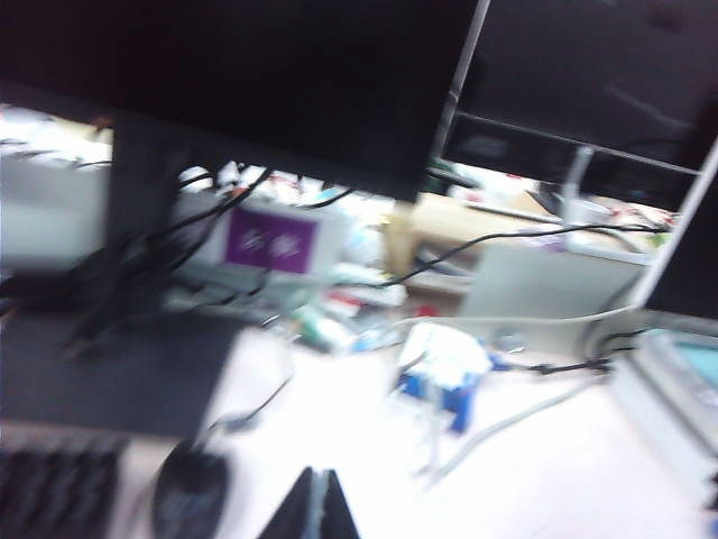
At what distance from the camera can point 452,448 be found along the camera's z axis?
566mm

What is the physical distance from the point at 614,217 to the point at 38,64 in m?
0.980

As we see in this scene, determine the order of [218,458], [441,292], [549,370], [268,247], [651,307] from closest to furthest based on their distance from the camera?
[218,458] < [651,307] < [268,247] < [549,370] < [441,292]

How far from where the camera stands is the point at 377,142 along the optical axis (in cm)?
42.5

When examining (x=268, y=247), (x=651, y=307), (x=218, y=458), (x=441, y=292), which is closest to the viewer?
(x=218, y=458)

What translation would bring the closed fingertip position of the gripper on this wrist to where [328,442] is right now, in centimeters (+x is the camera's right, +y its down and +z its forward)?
(-3.3, 14.1, 43.5)

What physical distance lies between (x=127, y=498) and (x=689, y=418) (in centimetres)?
63.1

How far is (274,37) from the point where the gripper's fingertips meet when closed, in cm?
37.0

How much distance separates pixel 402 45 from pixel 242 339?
1.345 ft

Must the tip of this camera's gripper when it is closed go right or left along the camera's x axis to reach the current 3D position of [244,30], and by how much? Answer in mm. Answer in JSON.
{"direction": "left", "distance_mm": 85}

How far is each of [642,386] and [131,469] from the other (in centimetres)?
63.2

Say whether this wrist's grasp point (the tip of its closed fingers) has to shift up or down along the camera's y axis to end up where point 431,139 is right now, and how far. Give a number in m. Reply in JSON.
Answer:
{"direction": "up", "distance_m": 0.147}

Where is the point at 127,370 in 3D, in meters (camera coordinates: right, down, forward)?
(-0.254, 0.104, 0.538)

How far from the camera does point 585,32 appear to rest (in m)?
0.757

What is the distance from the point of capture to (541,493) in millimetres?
541

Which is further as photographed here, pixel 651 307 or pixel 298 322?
pixel 298 322

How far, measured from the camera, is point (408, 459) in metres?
0.537

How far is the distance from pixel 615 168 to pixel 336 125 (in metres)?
0.629

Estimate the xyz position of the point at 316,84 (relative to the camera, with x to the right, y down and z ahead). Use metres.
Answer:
(-0.041, -0.148, 0.405)

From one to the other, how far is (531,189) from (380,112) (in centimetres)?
74.9

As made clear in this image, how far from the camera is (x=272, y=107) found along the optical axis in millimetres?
414

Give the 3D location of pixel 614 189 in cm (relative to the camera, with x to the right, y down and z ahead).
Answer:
(42.2, -14.0, 88.1)

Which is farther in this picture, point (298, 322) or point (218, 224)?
point (298, 322)

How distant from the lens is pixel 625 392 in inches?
28.64

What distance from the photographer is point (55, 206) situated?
58.1cm

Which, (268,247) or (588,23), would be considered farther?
(588,23)

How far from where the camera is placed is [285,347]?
65.5 cm
